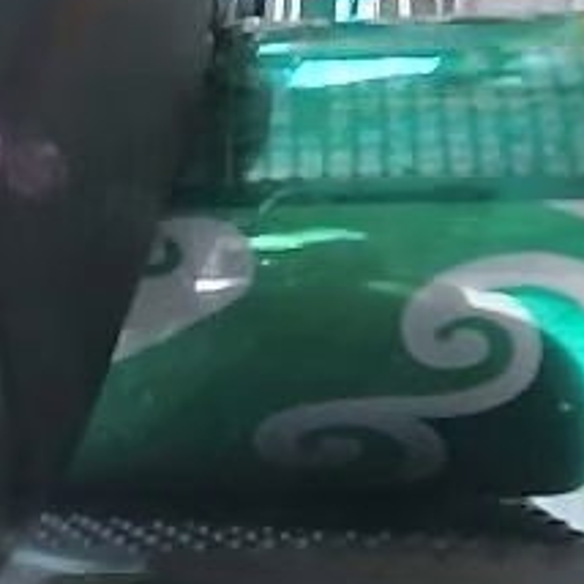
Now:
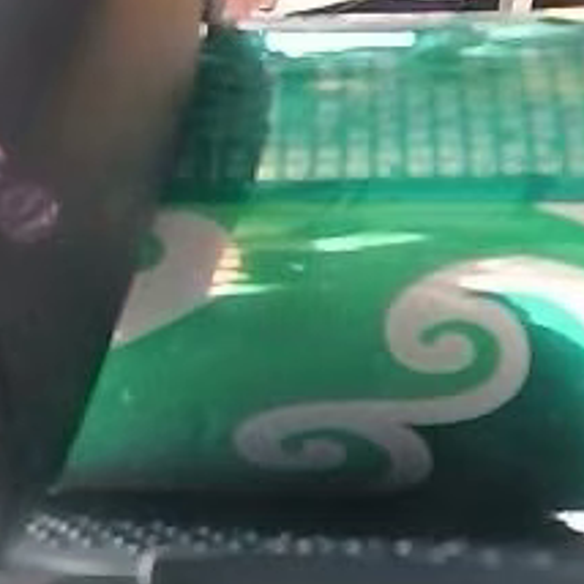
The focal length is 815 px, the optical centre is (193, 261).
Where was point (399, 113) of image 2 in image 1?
moved
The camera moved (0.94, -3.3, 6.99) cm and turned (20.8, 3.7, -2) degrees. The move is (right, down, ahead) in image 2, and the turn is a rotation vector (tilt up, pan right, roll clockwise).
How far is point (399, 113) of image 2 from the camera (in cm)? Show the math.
In image 1: it moved, so can't triangulate
Estimated depth ≈ 8.3 cm
